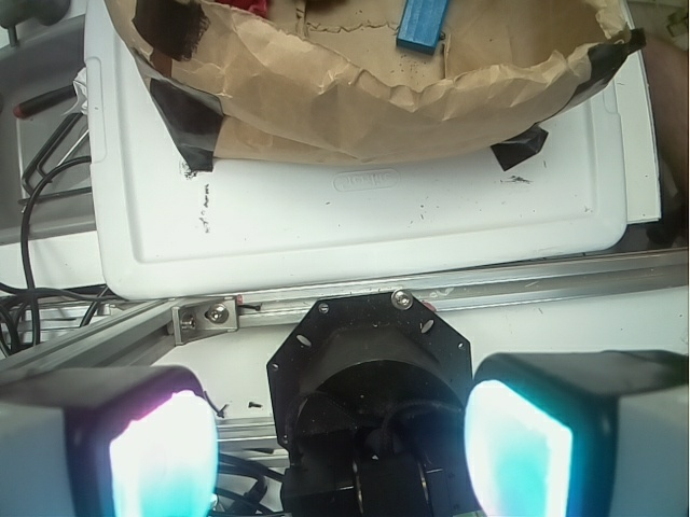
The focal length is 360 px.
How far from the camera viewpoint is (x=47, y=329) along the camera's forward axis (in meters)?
0.300

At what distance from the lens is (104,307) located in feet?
0.958

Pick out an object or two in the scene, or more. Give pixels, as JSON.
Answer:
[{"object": "white board", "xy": [356, 215]}, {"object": "aluminium rail", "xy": [283, 317]}, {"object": "blue block", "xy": [423, 24]}]

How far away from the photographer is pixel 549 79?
13.8cm

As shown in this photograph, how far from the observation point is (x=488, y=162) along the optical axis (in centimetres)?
26.1

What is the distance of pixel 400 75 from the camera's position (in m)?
0.249

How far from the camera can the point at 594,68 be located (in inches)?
5.24

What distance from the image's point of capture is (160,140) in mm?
270

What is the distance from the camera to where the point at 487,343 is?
10.87 inches
